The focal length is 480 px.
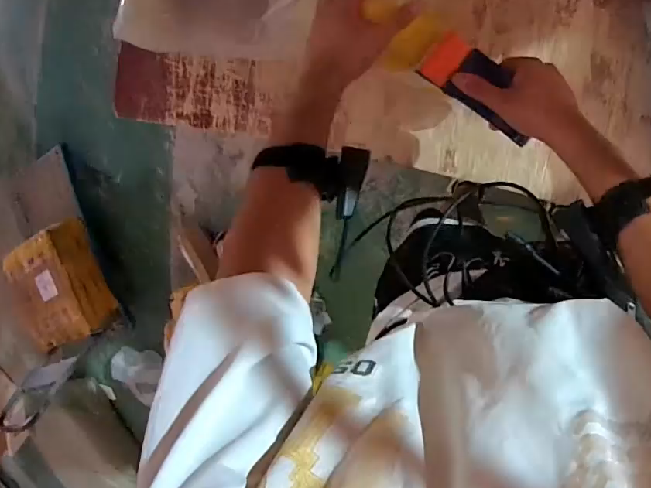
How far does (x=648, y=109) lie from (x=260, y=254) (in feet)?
1.920

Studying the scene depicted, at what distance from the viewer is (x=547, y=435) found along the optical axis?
228 millimetres

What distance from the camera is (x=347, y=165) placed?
461 millimetres

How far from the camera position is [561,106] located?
1.424 feet

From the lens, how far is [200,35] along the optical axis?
0.683 meters

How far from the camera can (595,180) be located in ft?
1.322

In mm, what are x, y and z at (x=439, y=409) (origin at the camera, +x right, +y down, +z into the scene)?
(72, 109, 295)

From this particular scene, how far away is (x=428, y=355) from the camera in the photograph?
37.9 centimetres

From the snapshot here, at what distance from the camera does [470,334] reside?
1.200 feet

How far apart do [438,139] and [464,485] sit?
57.7 cm

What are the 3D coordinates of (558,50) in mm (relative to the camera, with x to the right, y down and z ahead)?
(313, -294, 594)

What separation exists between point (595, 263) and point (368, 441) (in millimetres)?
277

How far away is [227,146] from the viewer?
5.198 feet

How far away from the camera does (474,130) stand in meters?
0.683

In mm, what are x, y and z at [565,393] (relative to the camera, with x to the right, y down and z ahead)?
(143, 92, 253)
